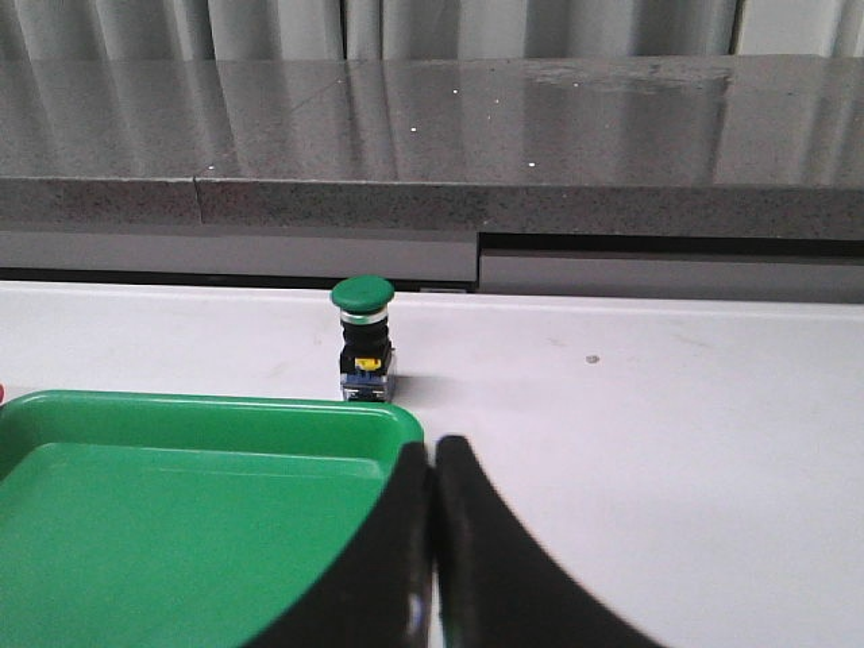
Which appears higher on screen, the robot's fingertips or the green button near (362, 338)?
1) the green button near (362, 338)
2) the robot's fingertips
1
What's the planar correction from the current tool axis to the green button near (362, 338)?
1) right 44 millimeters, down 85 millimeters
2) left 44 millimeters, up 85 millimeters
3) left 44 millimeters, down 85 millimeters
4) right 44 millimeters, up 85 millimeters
3
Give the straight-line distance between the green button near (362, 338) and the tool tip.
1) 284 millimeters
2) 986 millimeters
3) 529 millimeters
1
